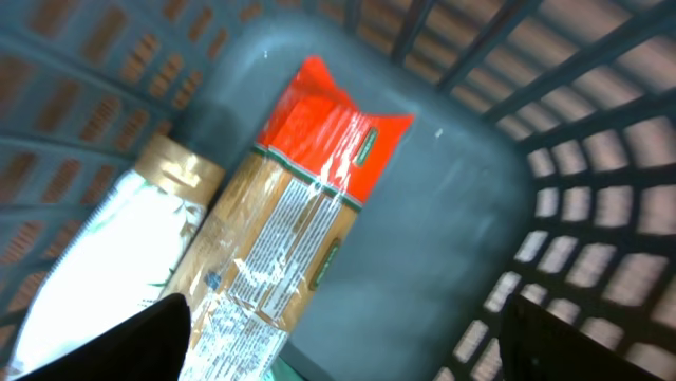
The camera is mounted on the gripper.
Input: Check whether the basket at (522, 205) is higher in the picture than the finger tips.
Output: yes
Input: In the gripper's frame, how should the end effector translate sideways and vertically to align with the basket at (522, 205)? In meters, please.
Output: right by 0.121 meters, down by 0.035 meters
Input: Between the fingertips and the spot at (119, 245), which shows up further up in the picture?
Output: the spot at (119, 245)
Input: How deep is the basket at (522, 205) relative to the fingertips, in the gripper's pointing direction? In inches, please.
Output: 5.0 inches
